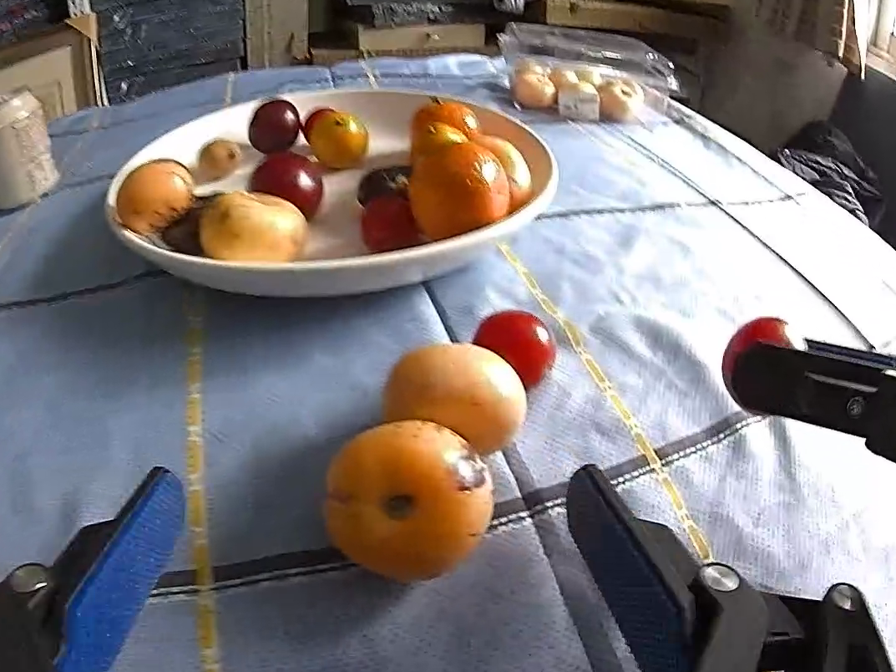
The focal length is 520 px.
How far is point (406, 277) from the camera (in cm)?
21.1
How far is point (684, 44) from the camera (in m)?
1.253
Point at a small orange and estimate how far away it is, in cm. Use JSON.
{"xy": [459, 185], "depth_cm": 20.7}
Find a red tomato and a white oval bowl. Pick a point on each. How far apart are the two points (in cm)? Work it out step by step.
Red tomato: pixel (515, 336), depth ≈ 17.8 cm
White oval bowl: pixel (334, 268), depth ≈ 19.1 cm
Difference in the image plane ≈ 7.0 cm
Depth difference = 19.1 − 17.8 = 1.3 cm
Total distance = √(difference in the image plane² + depth difference²) = √(7.0² + 1.3²) = 7.1 cm
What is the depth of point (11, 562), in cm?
13.3
